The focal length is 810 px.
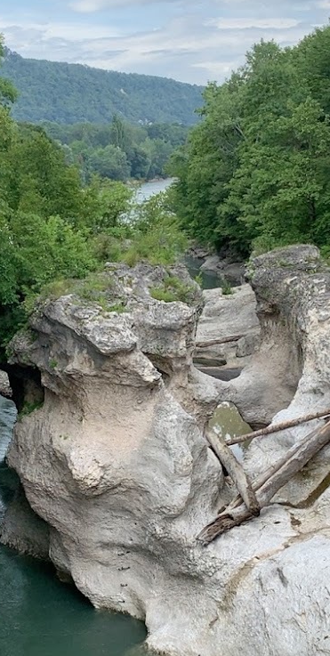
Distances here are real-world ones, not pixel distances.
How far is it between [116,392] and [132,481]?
1.91 m

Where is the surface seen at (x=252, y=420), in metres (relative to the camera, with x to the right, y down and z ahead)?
(2.29, 2.46, 21.41)

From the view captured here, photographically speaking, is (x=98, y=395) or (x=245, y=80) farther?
(x=245, y=80)

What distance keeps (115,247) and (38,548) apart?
25.0 ft

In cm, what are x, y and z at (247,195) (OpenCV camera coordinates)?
(359, -570, 3653)

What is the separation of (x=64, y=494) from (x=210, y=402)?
4.28 metres

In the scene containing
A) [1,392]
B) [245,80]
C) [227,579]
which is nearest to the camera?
[227,579]

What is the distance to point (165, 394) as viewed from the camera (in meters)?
17.5

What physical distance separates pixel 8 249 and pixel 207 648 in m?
10.0

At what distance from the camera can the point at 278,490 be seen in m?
16.9

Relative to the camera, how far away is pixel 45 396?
61.9 feet

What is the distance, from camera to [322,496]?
646 inches

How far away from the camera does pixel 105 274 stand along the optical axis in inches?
730

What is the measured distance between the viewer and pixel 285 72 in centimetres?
4393

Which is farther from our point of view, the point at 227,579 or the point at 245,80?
the point at 245,80

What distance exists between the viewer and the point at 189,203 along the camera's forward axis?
5319cm

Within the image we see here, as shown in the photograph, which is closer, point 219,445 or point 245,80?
point 219,445

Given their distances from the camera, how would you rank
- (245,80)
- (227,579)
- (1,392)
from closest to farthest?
(227,579) < (1,392) < (245,80)

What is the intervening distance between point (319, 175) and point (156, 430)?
15.0m

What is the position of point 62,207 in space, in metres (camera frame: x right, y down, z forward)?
(-2.96, -3.41, 23.89)

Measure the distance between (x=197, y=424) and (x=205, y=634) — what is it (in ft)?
14.6

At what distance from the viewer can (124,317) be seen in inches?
667

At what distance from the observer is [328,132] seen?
30754 mm
